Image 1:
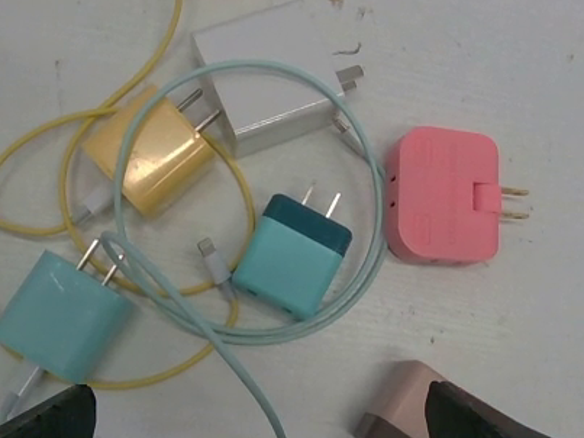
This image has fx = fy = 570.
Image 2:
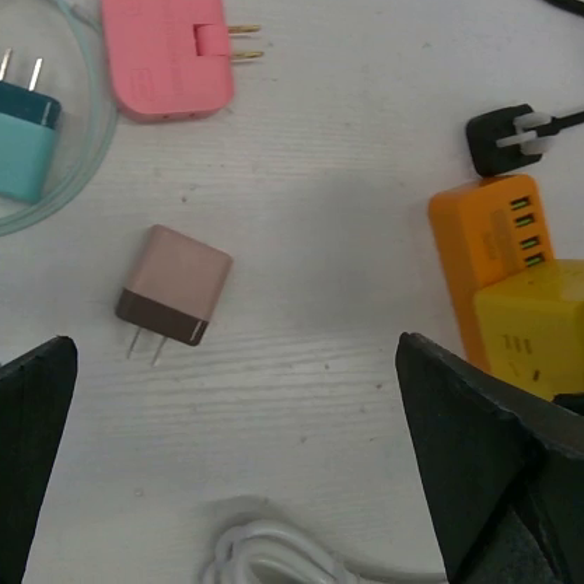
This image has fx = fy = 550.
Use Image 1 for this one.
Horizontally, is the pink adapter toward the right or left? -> right
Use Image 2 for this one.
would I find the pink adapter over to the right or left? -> left
